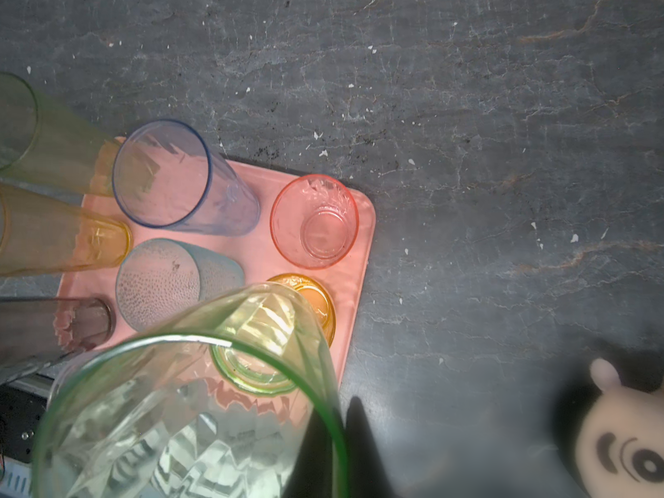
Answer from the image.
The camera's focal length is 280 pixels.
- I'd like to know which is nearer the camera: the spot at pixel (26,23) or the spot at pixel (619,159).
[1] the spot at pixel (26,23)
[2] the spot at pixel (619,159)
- [2] the spot at pixel (619,159)
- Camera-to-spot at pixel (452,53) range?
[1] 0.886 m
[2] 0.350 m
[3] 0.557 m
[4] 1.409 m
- [2] 0.350 m
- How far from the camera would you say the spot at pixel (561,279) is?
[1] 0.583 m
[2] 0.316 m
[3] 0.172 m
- [2] 0.316 m
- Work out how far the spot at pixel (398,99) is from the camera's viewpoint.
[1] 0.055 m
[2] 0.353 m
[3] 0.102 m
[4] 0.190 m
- [2] 0.353 m
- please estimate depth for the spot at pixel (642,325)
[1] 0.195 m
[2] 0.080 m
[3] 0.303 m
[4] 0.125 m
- [3] 0.303 m
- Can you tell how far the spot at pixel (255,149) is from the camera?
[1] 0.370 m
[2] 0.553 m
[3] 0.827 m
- [1] 0.370 m
